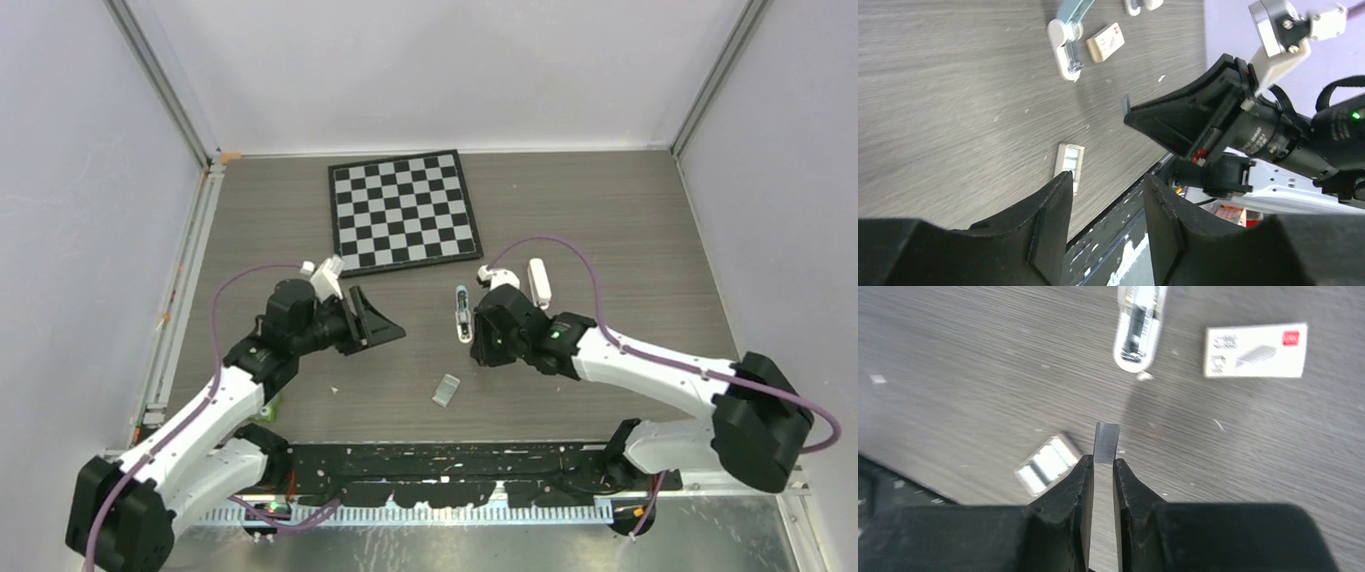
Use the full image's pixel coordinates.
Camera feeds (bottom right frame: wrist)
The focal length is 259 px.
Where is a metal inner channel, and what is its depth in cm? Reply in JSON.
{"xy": [1137, 327], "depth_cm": 17.4}
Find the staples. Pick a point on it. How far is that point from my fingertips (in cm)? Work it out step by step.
Where the fingertips would meet: at (1103, 463), depth ≈ 14.9 cm
Staples: at (1106, 442), depth ≈ 14.0 cm
Ahead = object depth − fingertip depth = 14.0 − 14.9 = -0.9 cm
Right of the fingertips ≈ 0.2 cm
Down from the fingertips ≈ -1.3 cm
Total distance = √(ahead² + right² + down²) = √((-0.9)² + 0.2² + (-1.3)²) = 1.6 cm
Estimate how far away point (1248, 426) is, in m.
0.18
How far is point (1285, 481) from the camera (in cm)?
18.5
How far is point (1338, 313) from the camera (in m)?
0.15
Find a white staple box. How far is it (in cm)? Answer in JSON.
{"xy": [1255, 351], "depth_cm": 15.6}
